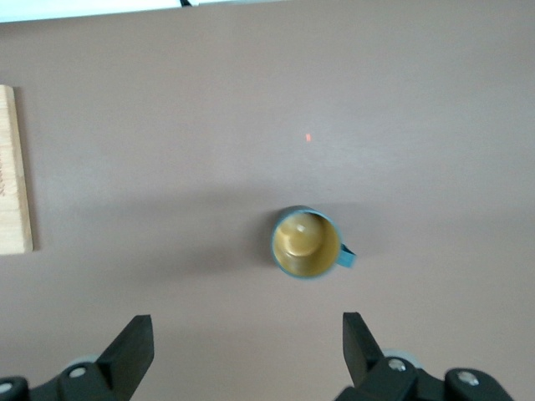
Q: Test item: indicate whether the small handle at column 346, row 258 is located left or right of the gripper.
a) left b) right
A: b
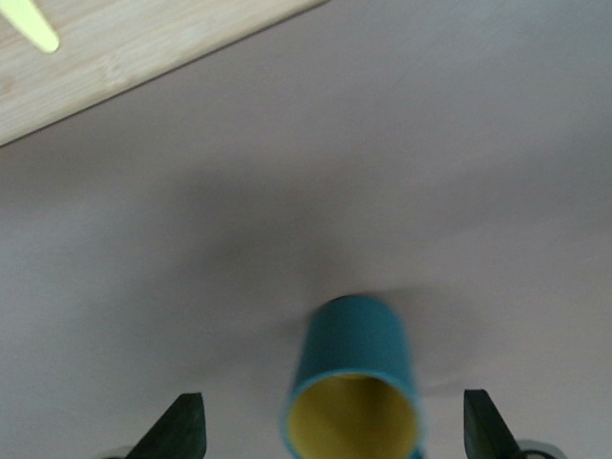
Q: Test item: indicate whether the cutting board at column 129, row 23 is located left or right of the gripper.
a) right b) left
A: b
